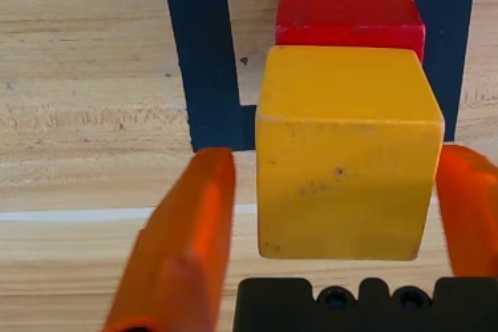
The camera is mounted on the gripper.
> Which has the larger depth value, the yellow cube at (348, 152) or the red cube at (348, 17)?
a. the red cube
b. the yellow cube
a.
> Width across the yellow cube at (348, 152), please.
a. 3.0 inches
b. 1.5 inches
b.
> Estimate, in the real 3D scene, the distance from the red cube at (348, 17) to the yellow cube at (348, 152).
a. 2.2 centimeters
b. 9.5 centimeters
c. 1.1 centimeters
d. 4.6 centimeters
d.
